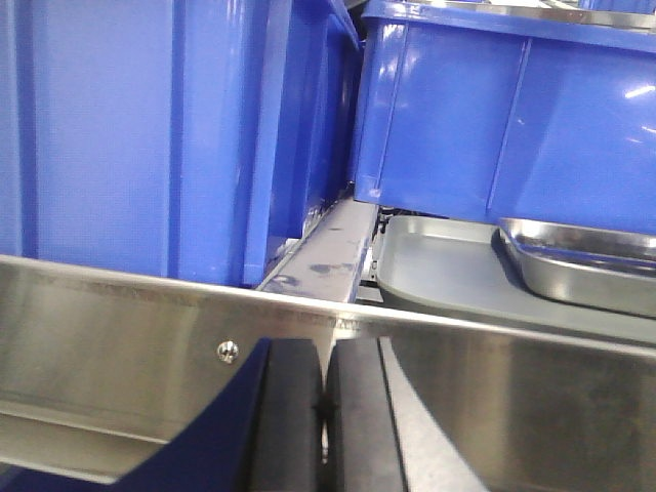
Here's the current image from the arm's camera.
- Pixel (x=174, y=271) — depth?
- 0.227 metres
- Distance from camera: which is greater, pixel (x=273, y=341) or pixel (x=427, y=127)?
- Pixel (x=427, y=127)
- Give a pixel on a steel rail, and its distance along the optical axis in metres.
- (x=124, y=328), 0.215 metres
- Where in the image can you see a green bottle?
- I can't spot any green bottle.
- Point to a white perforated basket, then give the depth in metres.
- I can't answer that: there isn't a white perforated basket in the photo.
